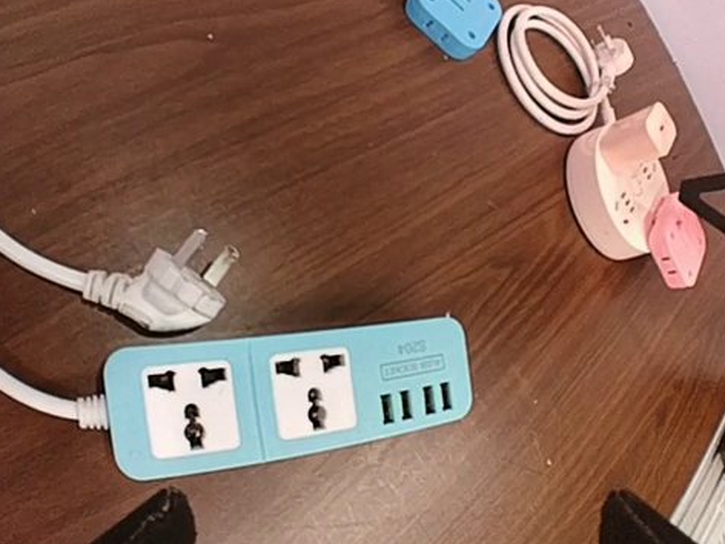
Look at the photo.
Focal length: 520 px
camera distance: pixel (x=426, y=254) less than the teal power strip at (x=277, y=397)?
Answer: no
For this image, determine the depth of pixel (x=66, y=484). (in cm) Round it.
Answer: 18cm
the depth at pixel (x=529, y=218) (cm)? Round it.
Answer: 32cm
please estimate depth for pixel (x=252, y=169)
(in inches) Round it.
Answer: 9in
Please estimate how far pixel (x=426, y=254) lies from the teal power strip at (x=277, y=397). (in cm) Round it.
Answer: 12cm
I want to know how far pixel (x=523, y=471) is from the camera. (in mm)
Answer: 282mm
